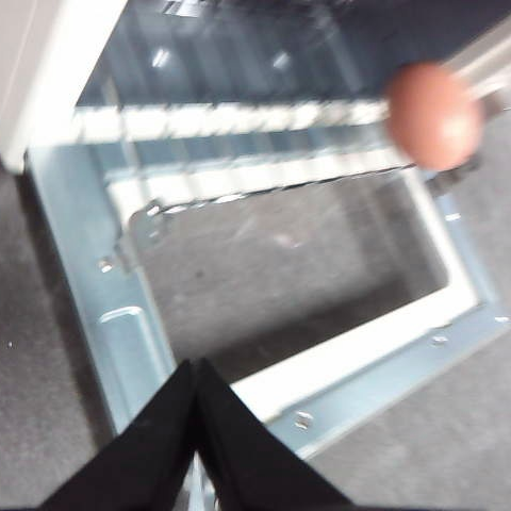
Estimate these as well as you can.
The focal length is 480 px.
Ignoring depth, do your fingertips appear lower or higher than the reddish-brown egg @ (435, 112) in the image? lower
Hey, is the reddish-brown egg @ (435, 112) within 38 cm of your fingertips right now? yes
